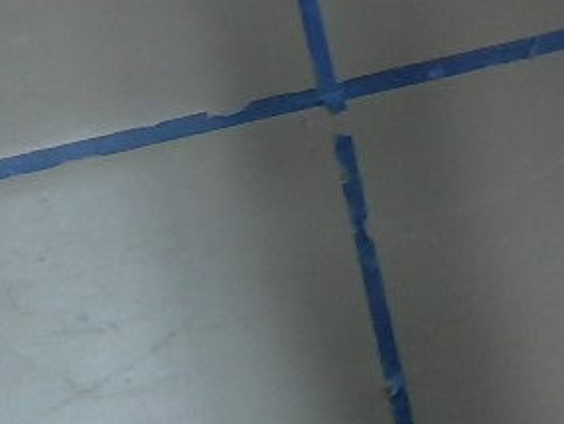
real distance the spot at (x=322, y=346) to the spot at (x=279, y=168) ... 9.7 cm
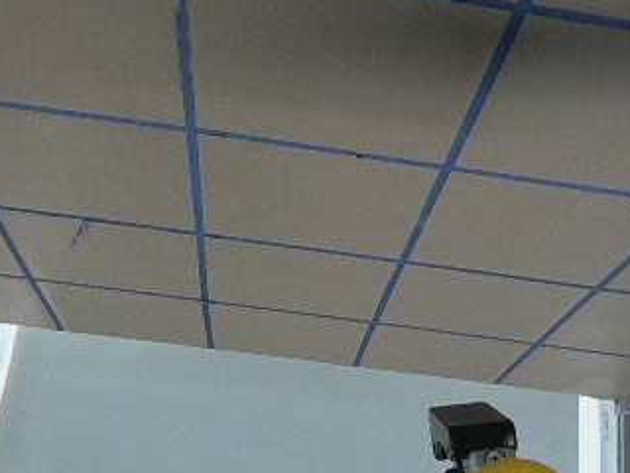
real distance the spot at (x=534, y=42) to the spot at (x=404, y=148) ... 19.3 cm
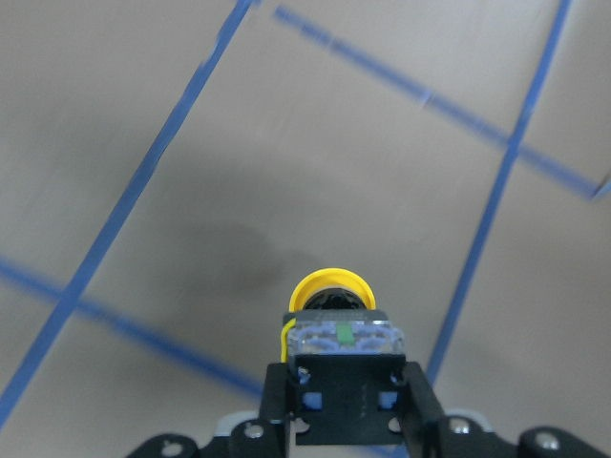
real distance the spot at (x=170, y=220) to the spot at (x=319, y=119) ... 13.1 cm
